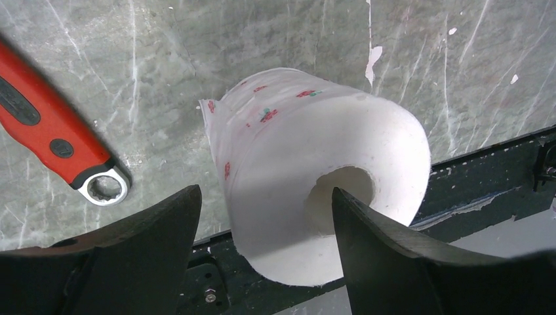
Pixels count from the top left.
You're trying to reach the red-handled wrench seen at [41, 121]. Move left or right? left
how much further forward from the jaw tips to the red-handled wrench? ~4.7 cm
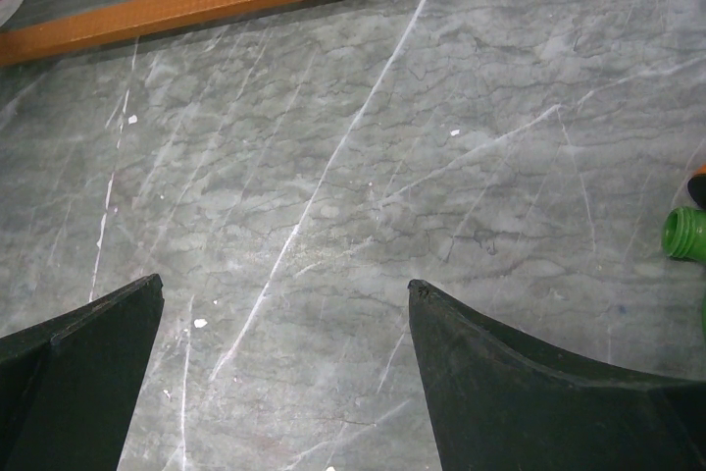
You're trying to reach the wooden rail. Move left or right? left
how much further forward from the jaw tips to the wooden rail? ~19.2 cm
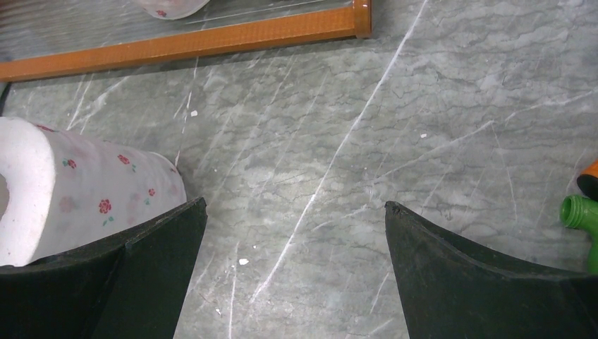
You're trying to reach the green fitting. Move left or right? right
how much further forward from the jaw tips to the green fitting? ~1.5 cm
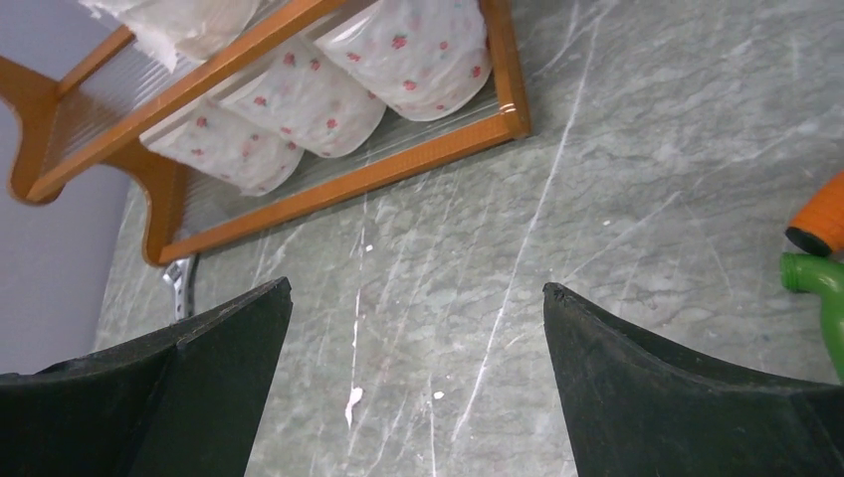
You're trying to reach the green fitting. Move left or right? right
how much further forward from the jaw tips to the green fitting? ~4.0 cm
